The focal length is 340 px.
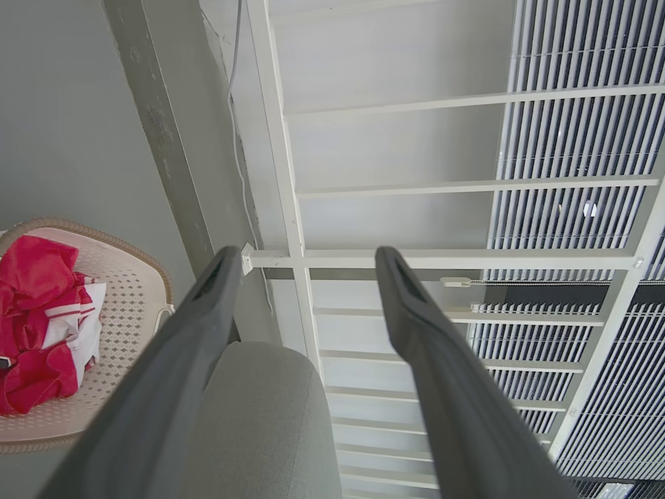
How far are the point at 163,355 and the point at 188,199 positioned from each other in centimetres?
72.1

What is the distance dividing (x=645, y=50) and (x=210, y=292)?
3.141ft

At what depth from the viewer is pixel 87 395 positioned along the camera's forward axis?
447 millimetres

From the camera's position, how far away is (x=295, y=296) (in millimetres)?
1266

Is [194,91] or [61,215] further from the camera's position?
[194,91]

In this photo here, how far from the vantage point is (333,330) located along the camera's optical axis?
1346 millimetres

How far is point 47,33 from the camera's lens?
42.2 centimetres

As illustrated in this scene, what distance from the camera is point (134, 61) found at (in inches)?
22.40

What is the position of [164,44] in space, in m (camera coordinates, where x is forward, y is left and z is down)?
(0.590, 0.316, -0.390)

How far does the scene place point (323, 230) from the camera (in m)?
1.186

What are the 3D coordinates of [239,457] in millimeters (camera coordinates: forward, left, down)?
(567, 158, 354)

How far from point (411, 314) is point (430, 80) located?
969 mm

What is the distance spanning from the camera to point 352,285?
121.8cm

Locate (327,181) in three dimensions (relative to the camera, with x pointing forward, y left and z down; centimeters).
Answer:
(108.9, 1.6, -21.9)

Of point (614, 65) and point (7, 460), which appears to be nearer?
point (7, 460)

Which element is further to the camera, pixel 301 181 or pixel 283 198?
pixel 301 181

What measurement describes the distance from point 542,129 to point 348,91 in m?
0.478

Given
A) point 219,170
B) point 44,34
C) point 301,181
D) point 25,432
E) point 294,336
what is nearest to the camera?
point 25,432

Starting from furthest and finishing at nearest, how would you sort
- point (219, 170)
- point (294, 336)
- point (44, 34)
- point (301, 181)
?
point (294, 336) → point (301, 181) → point (219, 170) → point (44, 34)

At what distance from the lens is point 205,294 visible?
0.282ft

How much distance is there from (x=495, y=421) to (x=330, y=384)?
1399 mm

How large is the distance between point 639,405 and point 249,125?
63.58 inches

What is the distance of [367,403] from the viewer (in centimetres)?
132.2
